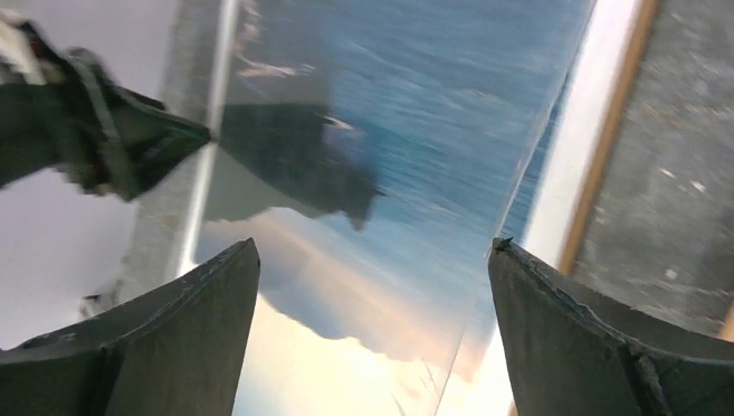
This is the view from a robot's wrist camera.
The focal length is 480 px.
farther one between the point at (88, 177) and the point at (487, 366) = the point at (88, 177)
nearest pick (the point at (247, 378), the point at (460, 232)) = the point at (460, 232)
Euclidean distance the point at (11, 95) to the point at (463, 359) = 285 millimetres
farther from camera (the point at (463, 359) vs the point at (596, 387)) = the point at (463, 359)
direct distance the point at (247, 378)–the point at (88, 177) = 173 millimetres
